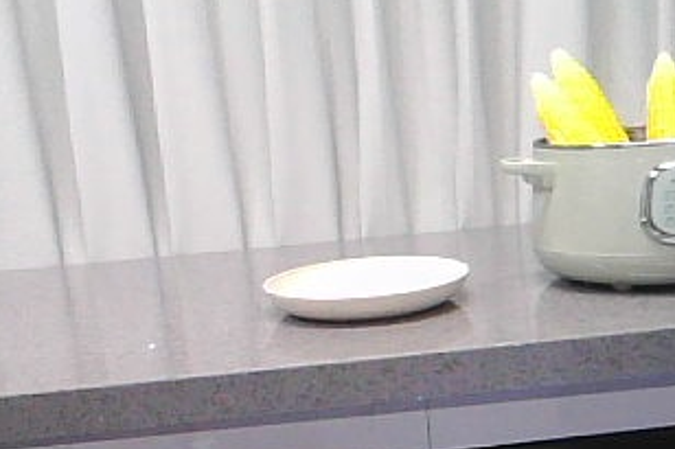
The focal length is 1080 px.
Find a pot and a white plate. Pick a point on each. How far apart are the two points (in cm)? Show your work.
Pot: pixel (662, 211), depth ≈ 92.6 cm
White plate: pixel (419, 288), depth ≈ 95.4 cm
Difference across the image ≈ 21.5 cm
Depth difference = 95.4 − 92.6 = 2.8 cm
Total distance = √(difference across the image² + depth difference²) = √(21.5² + 2.8²) = 21.7 cm
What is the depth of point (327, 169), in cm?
143.7
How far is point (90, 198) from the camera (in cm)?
141.6
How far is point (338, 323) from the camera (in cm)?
96.4
